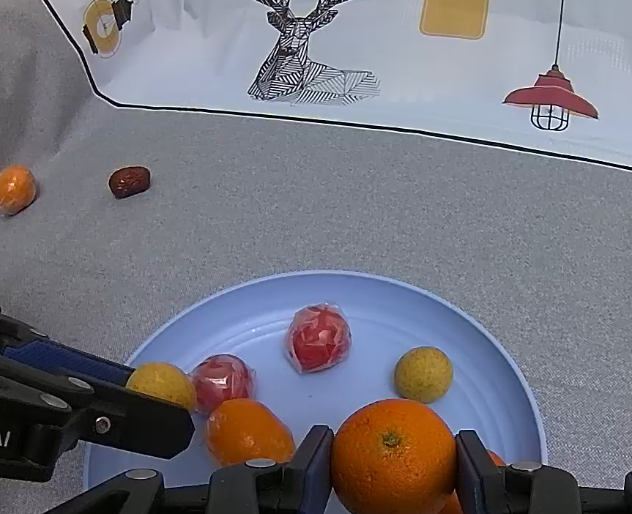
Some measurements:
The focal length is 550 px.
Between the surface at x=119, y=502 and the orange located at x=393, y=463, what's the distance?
about 2.6 inches
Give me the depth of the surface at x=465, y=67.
about 18.0 inches
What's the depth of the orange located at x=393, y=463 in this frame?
about 4.8 inches
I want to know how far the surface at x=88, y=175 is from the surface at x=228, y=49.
about 8.2 inches
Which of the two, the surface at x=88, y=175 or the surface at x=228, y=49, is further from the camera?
the surface at x=228, y=49
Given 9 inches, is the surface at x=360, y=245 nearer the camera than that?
no
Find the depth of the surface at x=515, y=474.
about 3.7 inches
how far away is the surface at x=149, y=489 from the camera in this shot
about 3.4 inches
